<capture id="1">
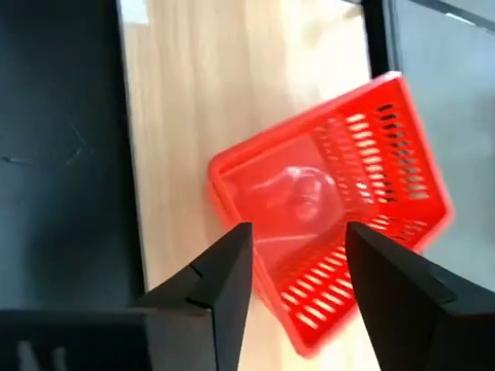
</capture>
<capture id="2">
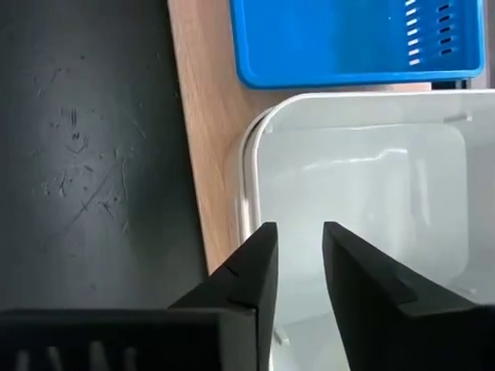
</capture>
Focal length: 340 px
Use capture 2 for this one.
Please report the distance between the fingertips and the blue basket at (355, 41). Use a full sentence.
From the fingertips, the distance to the blue basket at (355, 41) comes to 204 mm.
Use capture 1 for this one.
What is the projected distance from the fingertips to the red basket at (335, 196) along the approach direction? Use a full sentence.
For the fingertips to be even with the red basket at (335, 196), the arm must advance 155 mm.
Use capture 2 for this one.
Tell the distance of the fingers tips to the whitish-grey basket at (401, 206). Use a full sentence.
The whitish-grey basket at (401, 206) lies roughly 192 mm from the fingertips.
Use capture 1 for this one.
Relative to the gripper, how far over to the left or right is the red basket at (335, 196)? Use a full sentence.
To line the gripper up with the red basket at (335, 196), it needs to move 36 mm to the right.
